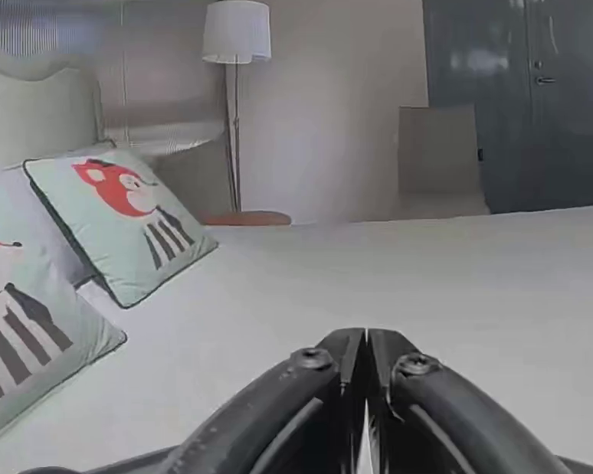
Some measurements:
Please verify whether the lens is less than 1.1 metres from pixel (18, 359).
Yes.
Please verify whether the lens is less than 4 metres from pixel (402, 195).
Yes.
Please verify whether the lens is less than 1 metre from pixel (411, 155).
No.
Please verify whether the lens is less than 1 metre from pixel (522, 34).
No.
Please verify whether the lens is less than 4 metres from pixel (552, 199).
Yes.
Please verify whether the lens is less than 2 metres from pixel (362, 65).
No.
